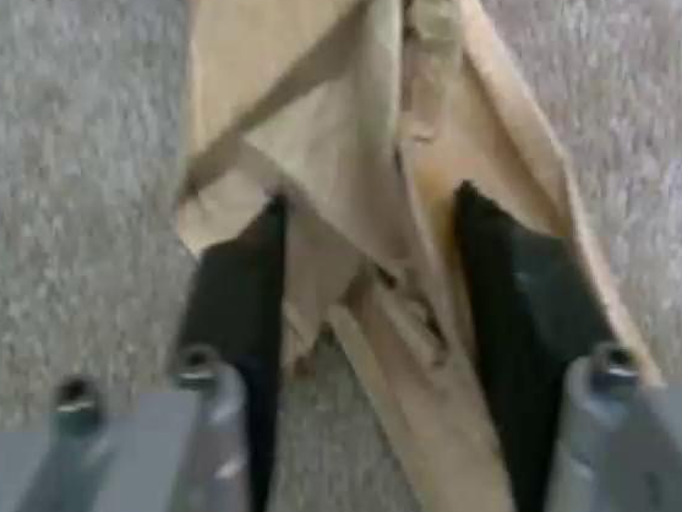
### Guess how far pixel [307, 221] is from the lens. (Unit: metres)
Approx. 0.125 m

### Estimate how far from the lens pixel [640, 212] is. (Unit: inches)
Approx. 6.3 in

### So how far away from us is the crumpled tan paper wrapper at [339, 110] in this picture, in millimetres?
Approx. 120 mm

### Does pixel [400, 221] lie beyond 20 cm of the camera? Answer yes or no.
No

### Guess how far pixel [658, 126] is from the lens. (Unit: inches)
Approx. 6.4 in

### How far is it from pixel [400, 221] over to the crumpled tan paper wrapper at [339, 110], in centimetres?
Approx. 2.1 cm

